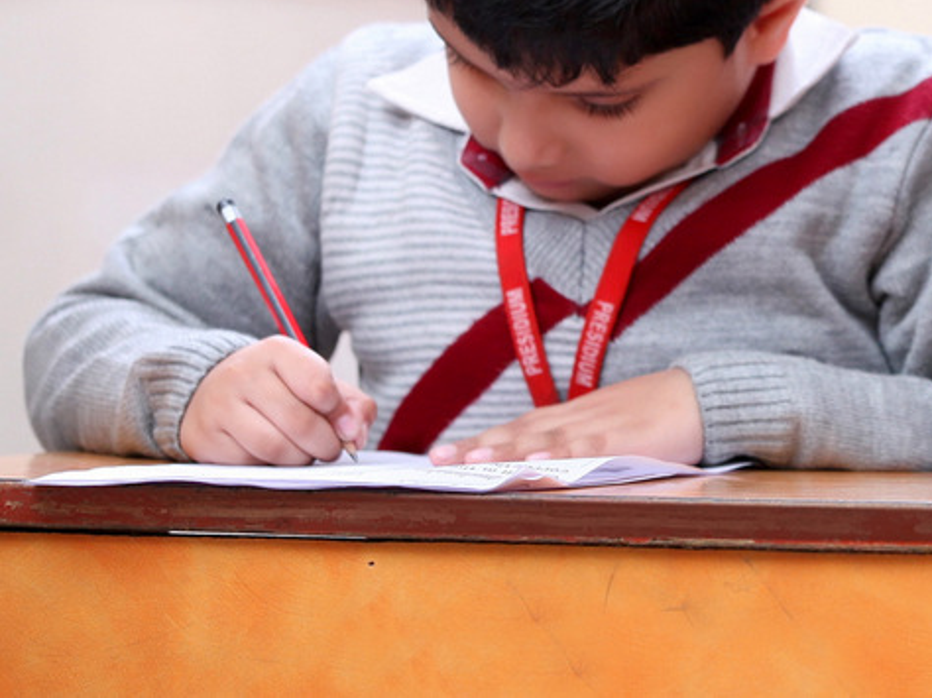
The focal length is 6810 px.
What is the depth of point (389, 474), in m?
3.183
